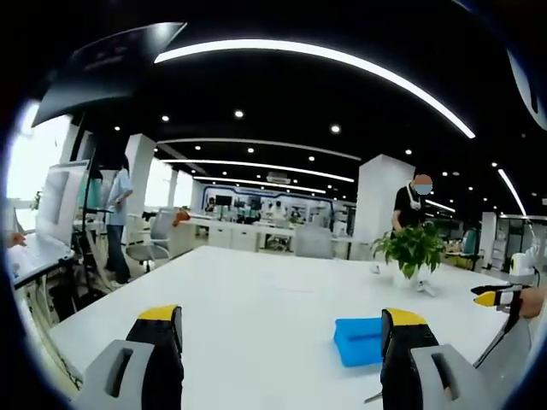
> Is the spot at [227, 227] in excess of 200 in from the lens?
no
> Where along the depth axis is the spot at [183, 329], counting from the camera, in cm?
30.0 cm
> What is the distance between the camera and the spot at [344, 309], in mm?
503 mm
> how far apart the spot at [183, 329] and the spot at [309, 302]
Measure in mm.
395 mm
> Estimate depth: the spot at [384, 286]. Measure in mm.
722 mm
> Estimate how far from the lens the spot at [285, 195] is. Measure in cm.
504.0 cm
